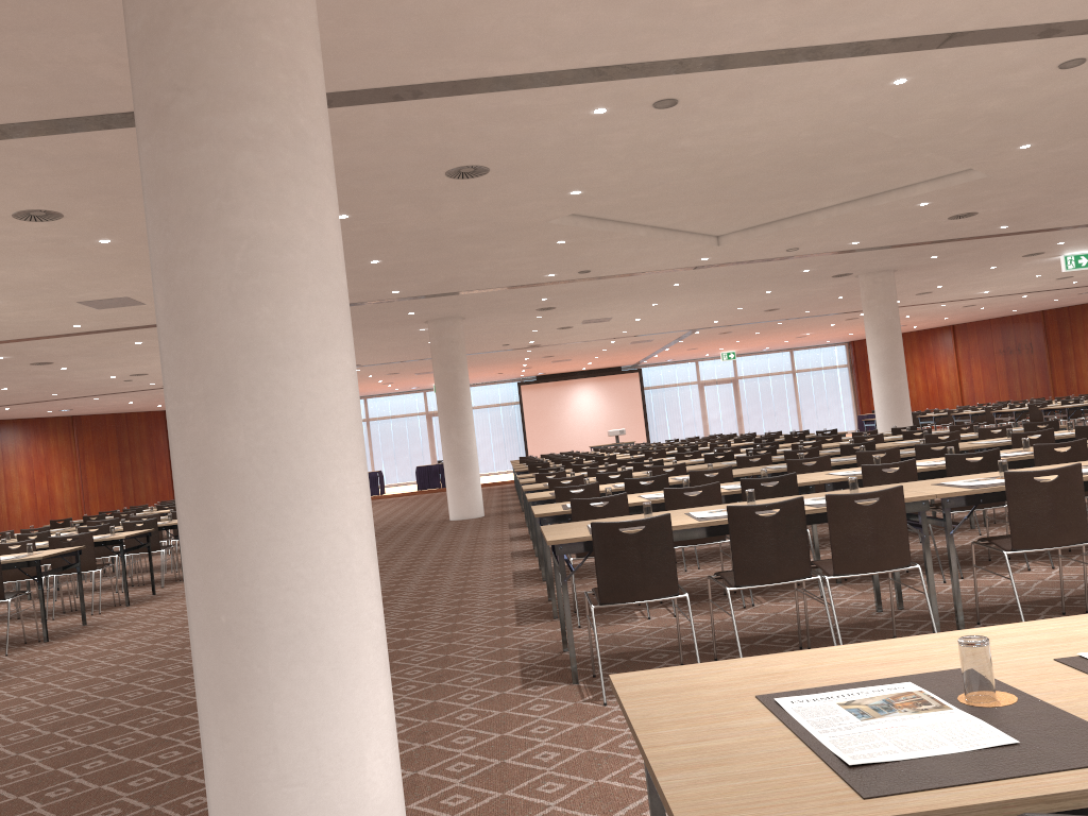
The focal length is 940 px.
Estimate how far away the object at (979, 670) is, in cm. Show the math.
Endpoints: (977, 635), (986, 706)
Real size ≈ 13.4 cm
Apparent size = √((986 - 977)² + (706 - 635)²) = 72 px
Distance = focal length · real size / apparent size = 940 · 13.4 / 72 = 174.9 cm
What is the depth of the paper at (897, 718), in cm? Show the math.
Endpoints: (775, 699), (1017, 741)
Real size ≈ 44.5 cm
Apparent size = √((1017 - 775)² + (741 - 699)²) = 246 px
Distance = focal length · real size / apparent size = 940 · 44.5 / 246 = 170.0 cm
